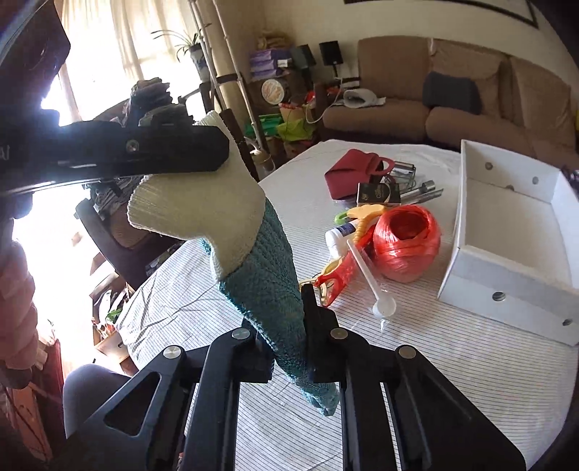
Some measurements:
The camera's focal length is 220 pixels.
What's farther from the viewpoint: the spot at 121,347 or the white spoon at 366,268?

spot at 121,347

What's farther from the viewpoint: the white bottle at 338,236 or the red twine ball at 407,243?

white bottle

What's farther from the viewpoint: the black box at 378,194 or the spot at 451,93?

spot at 451,93

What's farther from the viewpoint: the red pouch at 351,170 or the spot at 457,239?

red pouch at 351,170

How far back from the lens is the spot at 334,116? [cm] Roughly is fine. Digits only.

116

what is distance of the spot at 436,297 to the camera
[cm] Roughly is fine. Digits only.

26

